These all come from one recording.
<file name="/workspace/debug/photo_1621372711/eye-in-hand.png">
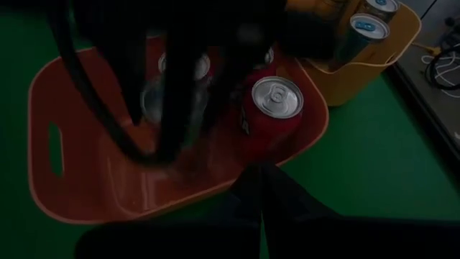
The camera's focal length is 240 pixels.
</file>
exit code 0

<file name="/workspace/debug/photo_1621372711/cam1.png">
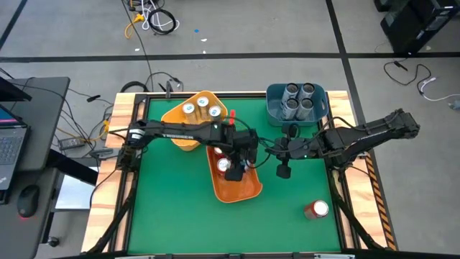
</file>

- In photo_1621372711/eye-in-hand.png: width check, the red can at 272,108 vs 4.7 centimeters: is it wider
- yes
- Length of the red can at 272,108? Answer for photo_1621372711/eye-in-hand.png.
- 9.2 centimeters
